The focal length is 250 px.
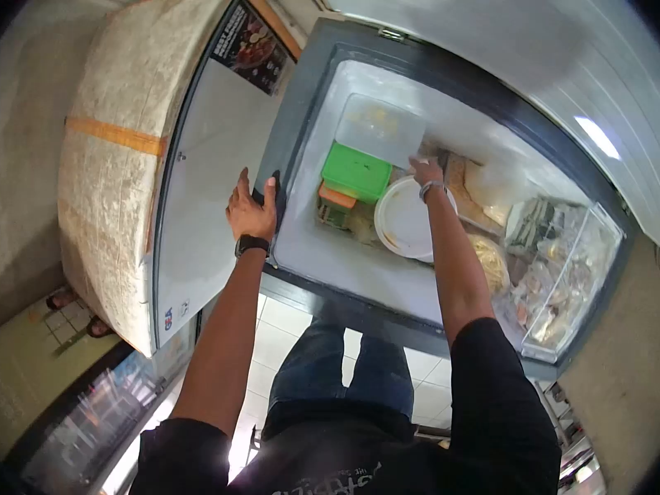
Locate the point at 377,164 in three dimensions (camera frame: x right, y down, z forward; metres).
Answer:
(0.141, -0.243, 0.710)

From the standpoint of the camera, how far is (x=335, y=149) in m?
0.710

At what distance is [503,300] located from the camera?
704 mm

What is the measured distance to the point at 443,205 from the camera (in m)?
0.487

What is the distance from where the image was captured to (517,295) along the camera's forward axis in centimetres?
64.0

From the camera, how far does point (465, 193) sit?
0.860 meters

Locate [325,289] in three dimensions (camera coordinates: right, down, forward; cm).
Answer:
(-1.0, 9.1, 54.8)

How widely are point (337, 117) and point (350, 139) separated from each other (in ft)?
0.239

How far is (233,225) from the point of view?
0.473m

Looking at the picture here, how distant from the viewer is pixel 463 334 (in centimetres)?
32.1

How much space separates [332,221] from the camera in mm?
959

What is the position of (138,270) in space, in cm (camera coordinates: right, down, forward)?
(-47.5, 5.8, 49.9)

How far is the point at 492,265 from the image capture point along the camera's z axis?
75.1cm

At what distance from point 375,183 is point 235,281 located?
21.29 inches

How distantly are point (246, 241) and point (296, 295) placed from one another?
0.167m
